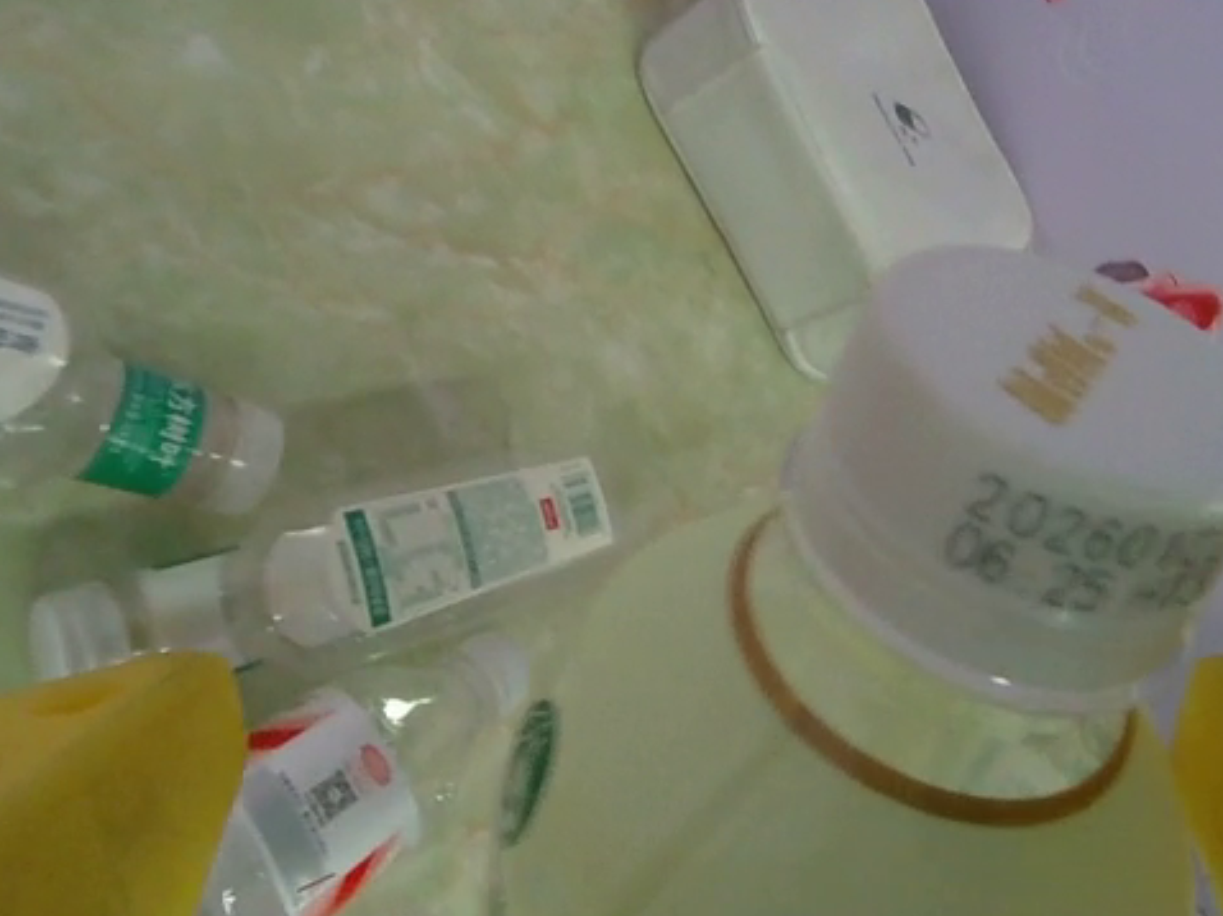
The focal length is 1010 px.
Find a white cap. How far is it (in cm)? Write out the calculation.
Pixel: (259, 443)
Edge pixels: (232, 512), (265, 409)
Size in the image = sqrt((265 - 232)^2 + (512 - 409)^2) = 108 px
Real size: about 3.7 cm
Depth = focal length * real size / size in the image = 1010 * 3.7 / 108 = 34.6 cm
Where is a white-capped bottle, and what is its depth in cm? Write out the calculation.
Pixel: (354, 771)
Edge pixels: (299, 707), (395, 857)
Size in the image = sqrt((395 - 299)^2 + (857 - 707)^2) = 178 px
Real size: about 5.7 cm
Depth = focal length * real size / size in the image = 1010 * 5.7 / 178 = 32.3 cm
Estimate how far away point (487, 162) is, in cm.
51.7
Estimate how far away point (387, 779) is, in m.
0.320
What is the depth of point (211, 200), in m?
0.407
